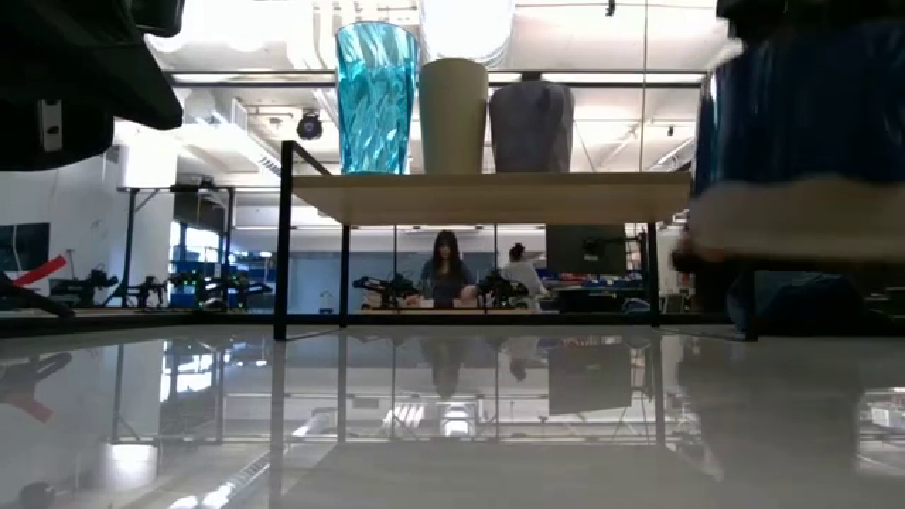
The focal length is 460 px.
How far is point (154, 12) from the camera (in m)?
0.267
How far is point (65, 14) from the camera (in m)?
0.188
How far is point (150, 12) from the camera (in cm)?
26.6
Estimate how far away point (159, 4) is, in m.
0.266
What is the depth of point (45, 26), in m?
0.184
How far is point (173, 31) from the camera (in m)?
0.279
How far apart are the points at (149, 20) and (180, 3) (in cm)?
2.0
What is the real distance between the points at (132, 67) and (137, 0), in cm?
9.2
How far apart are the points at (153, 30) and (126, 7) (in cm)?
7.6
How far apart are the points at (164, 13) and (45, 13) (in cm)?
10.2
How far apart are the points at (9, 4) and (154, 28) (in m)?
0.101
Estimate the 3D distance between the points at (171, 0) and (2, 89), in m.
0.104
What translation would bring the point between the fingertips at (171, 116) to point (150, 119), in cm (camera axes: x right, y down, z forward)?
-0.7, 0.2, -0.4
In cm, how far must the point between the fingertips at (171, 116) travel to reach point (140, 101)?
1.3
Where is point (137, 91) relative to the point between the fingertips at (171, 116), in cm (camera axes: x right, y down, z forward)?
-0.8, -0.8, -1.1
